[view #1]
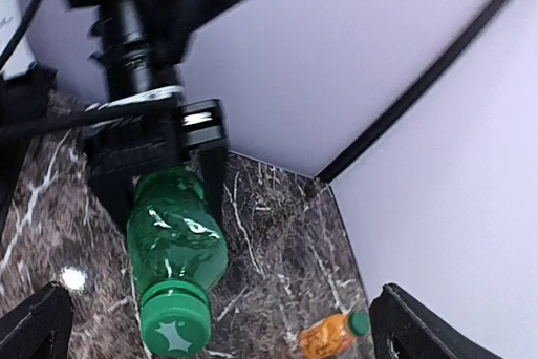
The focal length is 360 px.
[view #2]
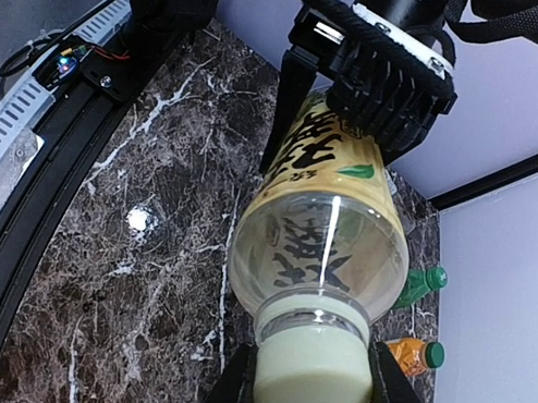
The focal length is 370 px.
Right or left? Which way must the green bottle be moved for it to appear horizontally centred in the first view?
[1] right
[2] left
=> 1
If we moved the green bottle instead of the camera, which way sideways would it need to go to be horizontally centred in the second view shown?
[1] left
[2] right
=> 1
